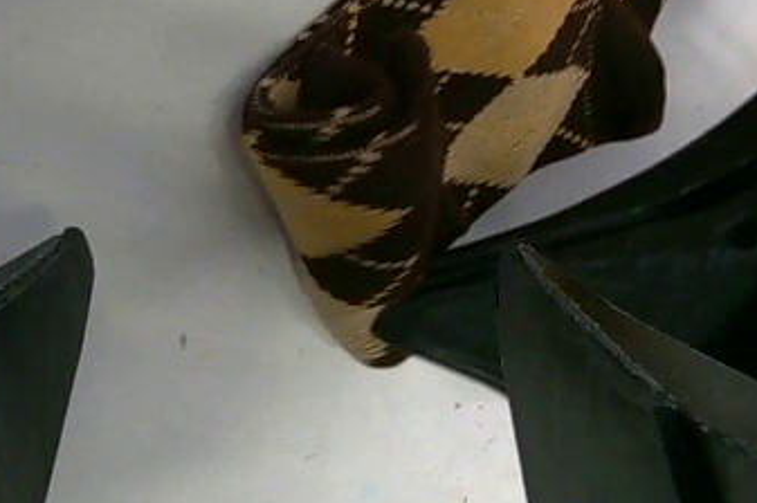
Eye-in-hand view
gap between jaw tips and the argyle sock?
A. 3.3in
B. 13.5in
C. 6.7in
A.
